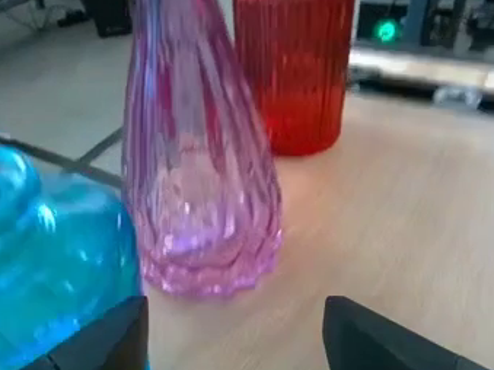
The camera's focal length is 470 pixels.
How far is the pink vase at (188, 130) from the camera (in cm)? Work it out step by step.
Physical span ≈ 5.2 cm
Edge pixels: (123, 144), (260, 116)
Span in pixels = sqrt((260 - 123)^2 + (144 - 116)^2) = 140 px
Distance = focal length * physical span / span in pixels = 470 * 5.2 / 140 = 17.5 cm
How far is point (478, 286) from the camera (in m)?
0.19
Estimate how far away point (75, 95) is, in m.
2.66
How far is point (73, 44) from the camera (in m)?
3.20
